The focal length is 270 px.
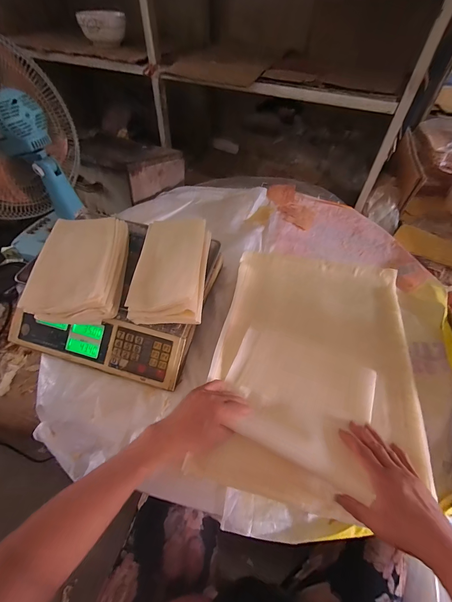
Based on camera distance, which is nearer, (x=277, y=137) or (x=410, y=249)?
(x=410, y=249)

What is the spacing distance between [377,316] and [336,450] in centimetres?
28.1

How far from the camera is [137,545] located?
44.5 centimetres

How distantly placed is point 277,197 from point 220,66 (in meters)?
0.434

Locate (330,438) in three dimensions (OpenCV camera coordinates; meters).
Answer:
(0.156, 0.206, 0.405)

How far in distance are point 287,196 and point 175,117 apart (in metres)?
0.868

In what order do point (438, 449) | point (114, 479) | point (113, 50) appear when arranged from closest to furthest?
point (114, 479) < point (438, 449) < point (113, 50)

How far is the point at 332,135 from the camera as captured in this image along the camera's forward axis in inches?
43.06

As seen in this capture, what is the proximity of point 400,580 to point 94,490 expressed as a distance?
487mm

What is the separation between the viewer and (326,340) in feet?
1.684

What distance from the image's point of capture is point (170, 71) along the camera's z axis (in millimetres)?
803

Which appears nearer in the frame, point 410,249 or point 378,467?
point 378,467

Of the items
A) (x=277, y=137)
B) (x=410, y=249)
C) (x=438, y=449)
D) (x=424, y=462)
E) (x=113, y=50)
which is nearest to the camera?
(x=424, y=462)

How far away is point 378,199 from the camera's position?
843 millimetres

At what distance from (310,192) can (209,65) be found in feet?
1.622

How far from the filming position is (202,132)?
1.297 m

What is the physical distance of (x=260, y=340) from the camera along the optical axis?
0.506 meters

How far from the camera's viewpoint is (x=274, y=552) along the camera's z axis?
0.781 meters

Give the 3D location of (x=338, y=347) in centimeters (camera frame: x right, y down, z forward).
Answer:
(20.9, 8.6, 50.2)

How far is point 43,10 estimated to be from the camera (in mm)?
1201

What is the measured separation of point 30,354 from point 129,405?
31.9cm

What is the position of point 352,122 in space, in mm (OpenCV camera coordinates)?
(484, -688, 1038)
